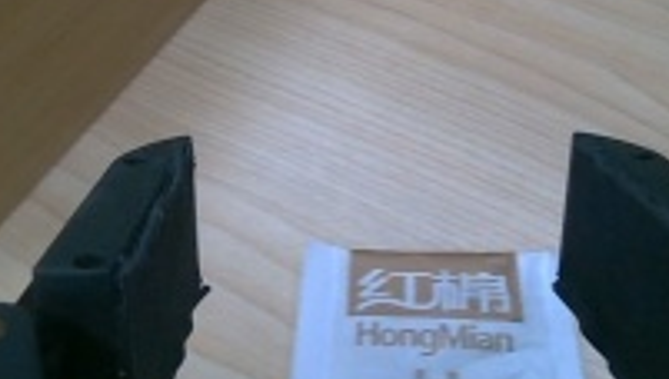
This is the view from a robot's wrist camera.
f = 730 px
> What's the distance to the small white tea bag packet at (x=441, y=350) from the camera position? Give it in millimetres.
185 mm.
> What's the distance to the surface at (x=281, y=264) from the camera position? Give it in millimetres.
200 mm.
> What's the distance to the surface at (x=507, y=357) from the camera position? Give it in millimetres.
183 mm.
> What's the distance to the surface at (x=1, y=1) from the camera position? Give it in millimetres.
176 mm.
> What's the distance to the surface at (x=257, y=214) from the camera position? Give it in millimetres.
208 mm.
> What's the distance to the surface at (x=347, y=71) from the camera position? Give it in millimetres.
234 mm.
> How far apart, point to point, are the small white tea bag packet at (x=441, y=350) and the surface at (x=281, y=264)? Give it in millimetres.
48 mm.
